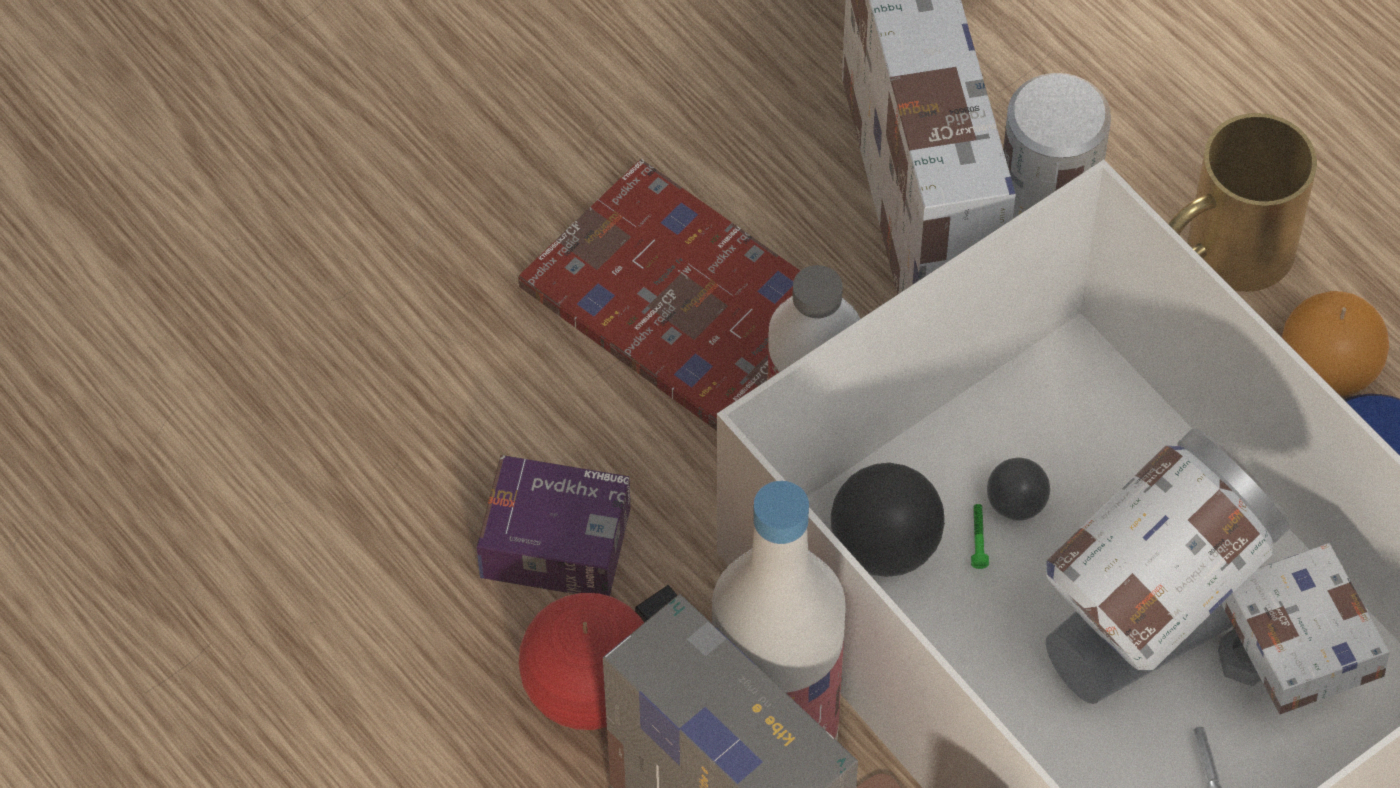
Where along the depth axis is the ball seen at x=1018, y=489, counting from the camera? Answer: That's 7.6 feet.
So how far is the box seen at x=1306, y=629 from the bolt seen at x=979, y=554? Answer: Just about 0.7 feet.
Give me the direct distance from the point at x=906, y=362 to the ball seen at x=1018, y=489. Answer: Roughly 0.3 feet in a straight line.
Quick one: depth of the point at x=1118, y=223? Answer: About 7.6 feet.
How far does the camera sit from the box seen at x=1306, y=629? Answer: 7.2 feet from the camera.
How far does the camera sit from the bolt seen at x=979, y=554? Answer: The bolt seen at x=979, y=554 sits about 7.6 feet away.
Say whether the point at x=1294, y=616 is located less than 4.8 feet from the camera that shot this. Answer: No
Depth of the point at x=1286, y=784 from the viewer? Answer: Estimated at 7.4 feet.
